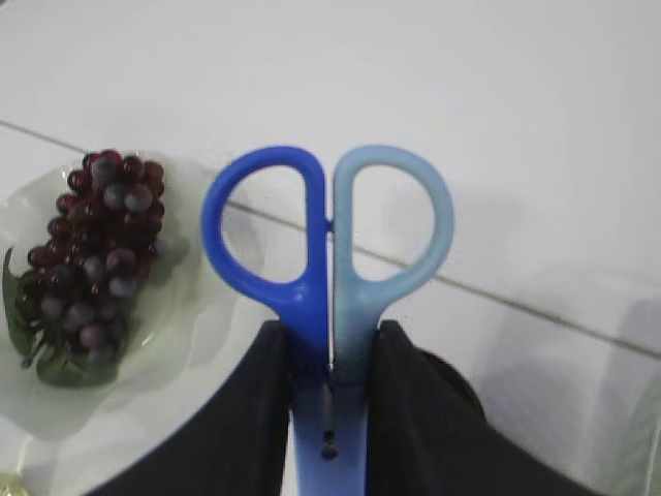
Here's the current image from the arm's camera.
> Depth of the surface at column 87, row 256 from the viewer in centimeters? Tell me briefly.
Estimated at 36.1 cm.
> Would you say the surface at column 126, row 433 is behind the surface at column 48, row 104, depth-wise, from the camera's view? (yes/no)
no
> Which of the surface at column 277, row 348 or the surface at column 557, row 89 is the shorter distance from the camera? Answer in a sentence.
The surface at column 277, row 348 is closer to the camera.
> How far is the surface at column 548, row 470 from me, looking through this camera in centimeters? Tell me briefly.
6.5 cm.
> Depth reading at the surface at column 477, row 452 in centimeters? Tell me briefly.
About 6.9 cm.
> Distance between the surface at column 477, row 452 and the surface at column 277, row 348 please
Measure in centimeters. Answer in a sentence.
It's about 4.5 cm.
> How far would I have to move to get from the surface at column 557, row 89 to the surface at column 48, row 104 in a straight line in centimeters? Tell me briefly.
51.7 cm or so.
